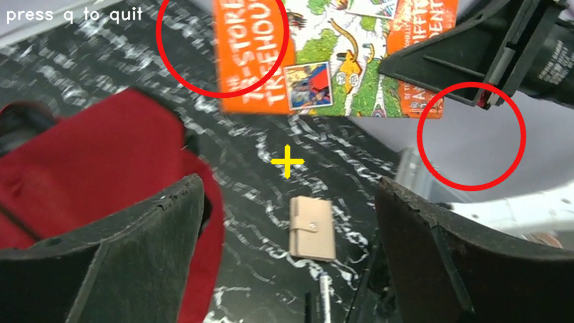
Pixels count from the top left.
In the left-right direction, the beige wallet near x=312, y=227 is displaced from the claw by 0.036 m right.
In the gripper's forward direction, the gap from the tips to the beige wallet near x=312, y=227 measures 0.170 m.
